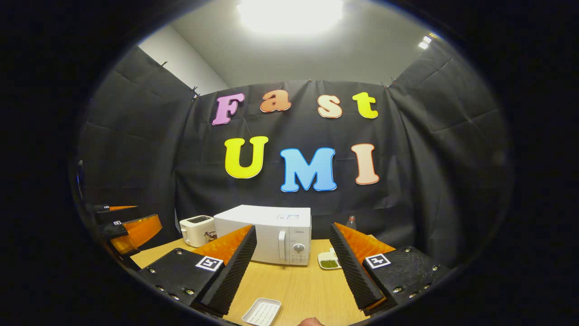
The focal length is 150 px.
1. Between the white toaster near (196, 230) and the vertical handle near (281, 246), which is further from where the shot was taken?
Farther: the white toaster
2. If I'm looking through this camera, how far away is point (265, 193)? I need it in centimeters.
Point (265, 193) sits about 86.7 centimeters away.
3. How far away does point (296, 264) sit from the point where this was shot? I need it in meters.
Looks like 0.454 meters.
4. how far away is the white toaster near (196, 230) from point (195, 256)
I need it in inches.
That's roughly 25.7 inches.
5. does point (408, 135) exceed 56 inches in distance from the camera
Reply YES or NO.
NO
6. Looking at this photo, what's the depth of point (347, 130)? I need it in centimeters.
About 87.6 centimeters from the camera.
